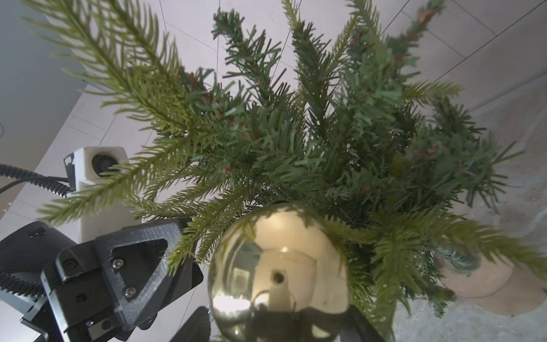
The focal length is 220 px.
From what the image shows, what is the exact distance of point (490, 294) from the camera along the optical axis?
0.199m

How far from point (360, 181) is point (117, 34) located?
136 mm

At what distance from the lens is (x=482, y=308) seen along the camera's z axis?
0.234 meters

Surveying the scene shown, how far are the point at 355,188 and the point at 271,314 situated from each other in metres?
0.092

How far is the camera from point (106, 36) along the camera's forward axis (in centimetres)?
8.7

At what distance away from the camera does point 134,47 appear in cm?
9.3

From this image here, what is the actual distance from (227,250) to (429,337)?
1.125ft

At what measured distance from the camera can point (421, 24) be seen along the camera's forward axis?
9.6cm

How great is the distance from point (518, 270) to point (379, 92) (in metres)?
0.229

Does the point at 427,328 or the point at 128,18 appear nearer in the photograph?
the point at 128,18

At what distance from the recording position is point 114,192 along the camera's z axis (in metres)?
0.108

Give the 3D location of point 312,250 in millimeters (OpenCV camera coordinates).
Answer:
(14, 28, 78)

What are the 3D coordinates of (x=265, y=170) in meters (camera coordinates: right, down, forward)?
(-0.005, 0.001, 0.140)

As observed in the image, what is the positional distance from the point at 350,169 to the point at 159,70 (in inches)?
4.68

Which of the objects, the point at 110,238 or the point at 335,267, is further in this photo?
the point at 110,238

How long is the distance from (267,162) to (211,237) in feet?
0.257

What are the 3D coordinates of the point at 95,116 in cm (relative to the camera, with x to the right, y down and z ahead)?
(-65.3, -18.2, 81.6)

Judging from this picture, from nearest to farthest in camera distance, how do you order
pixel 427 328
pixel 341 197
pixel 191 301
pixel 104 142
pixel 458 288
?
1. pixel 341 197
2. pixel 458 288
3. pixel 427 328
4. pixel 191 301
5. pixel 104 142

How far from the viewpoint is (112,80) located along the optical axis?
0.315ft

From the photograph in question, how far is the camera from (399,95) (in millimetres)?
109

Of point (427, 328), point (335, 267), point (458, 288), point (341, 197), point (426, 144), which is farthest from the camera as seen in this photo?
point (427, 328)

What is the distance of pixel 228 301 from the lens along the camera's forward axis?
74mm
